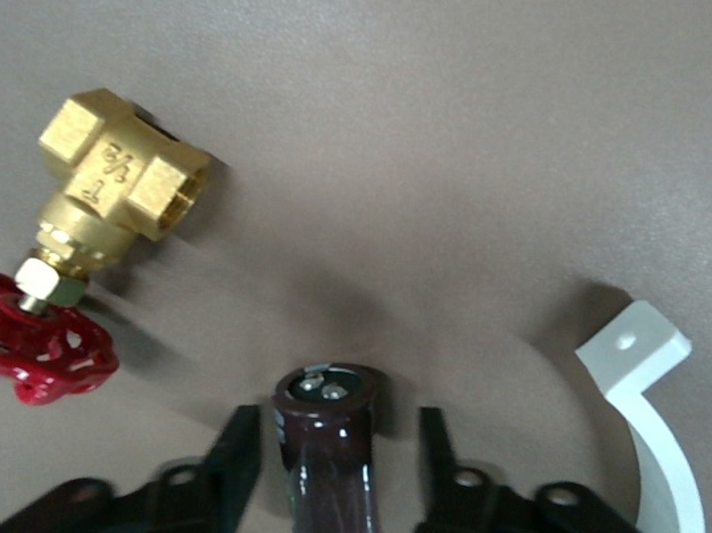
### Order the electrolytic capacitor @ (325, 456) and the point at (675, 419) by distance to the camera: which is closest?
The electrolytic capacitor @ (325, 456)

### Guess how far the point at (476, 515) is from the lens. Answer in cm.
10.1 cm

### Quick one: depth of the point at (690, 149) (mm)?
139 mm

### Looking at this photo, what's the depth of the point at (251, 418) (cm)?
15.2 cm

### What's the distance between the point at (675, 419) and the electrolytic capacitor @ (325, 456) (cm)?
11.3 cm

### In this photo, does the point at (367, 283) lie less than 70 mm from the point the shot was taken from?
No

